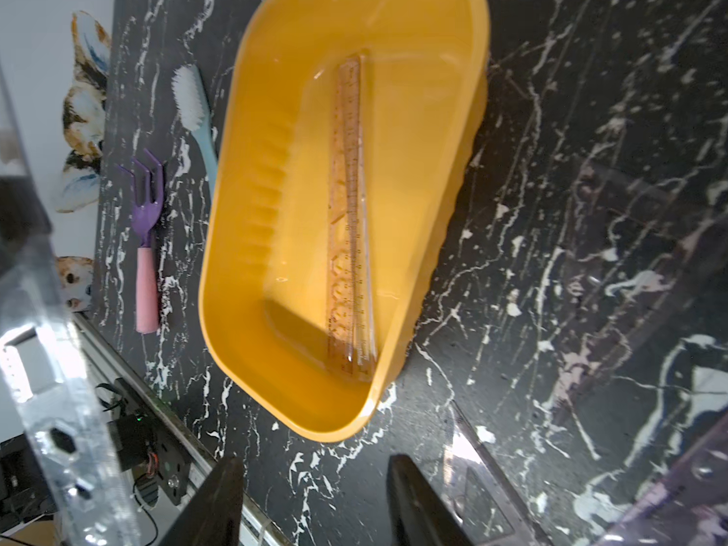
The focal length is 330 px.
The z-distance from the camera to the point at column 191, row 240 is 35.7 cm.
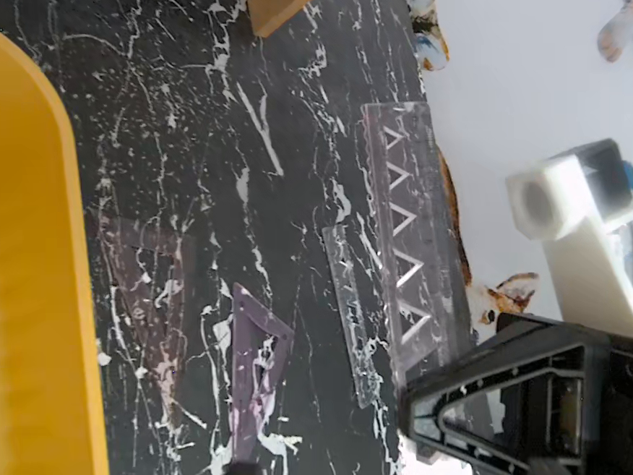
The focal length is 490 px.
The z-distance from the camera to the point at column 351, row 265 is 47.2 cm.
